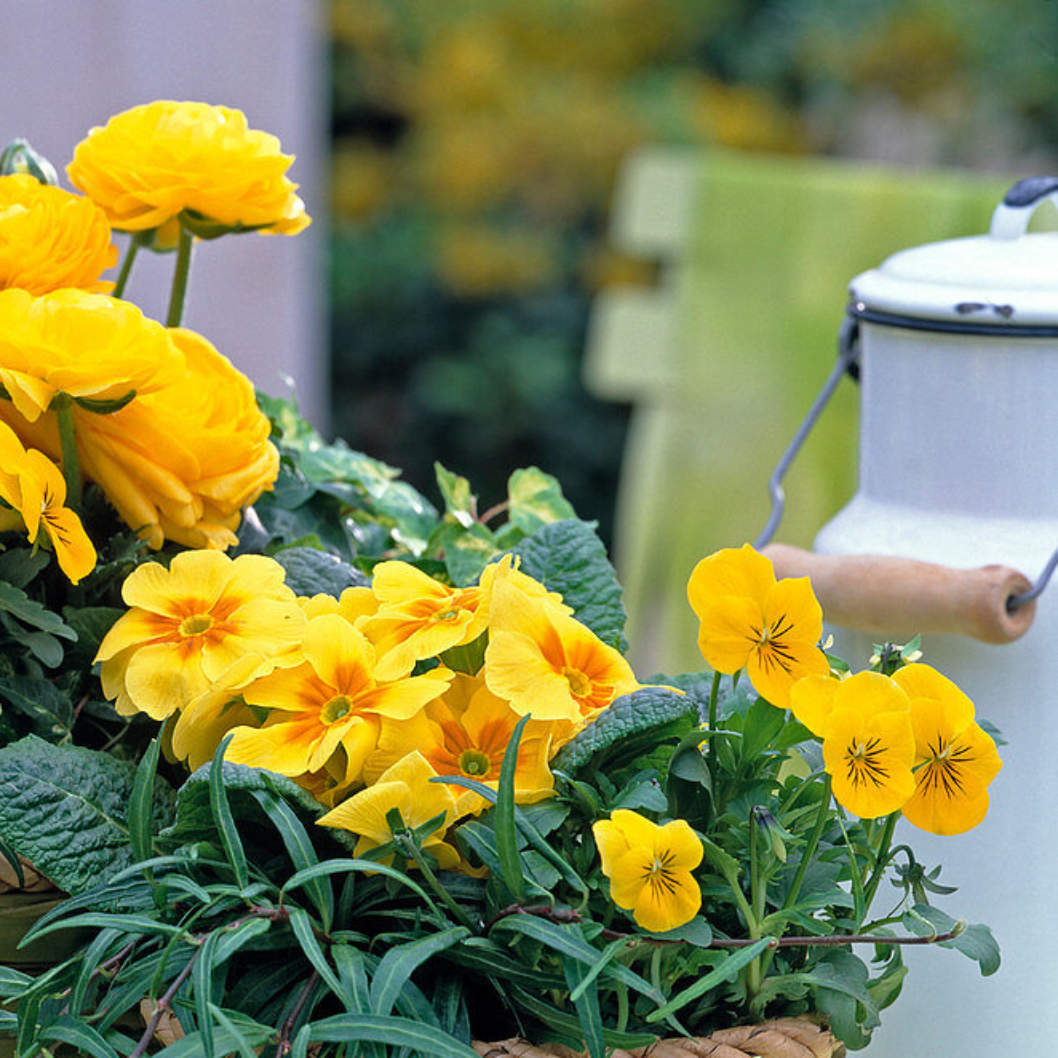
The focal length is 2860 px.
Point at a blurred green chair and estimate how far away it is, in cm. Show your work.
Pixel: (740, 350)
Endpoints: (632, 657), (817, 160)
Span in pixels = √((817 − 632)² + (657 − 160)²) = 530 px
Physical span ≈ 42.5 cm
Distance = focal length × physical span / span in pixels = 2860 × 42.5 / 530 = 229.3 cm
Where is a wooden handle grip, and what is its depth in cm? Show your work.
Pixel: (910, 593)
Endpoints: (772, 564), (1033, 614)
Span in pixels = √((1033 − 772)² + (614 − 564)²) = 266 px
Physical span ≈ 8.9 cm
Distance = focal length × physical span / span in pixels = 2860 × 8.9 / 266 = 95.7 cm
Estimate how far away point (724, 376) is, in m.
2.304
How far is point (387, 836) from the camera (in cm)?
83.1
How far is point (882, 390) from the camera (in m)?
1.028
